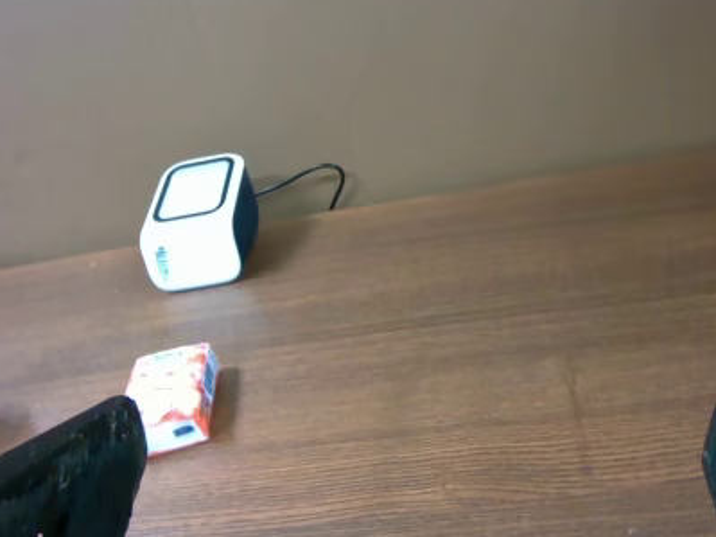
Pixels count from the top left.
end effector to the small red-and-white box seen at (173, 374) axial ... 228 mm
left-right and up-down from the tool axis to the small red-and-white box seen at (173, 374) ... Left by 167 mm, down by 183 mm
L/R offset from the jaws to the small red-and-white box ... Left by 167 mm
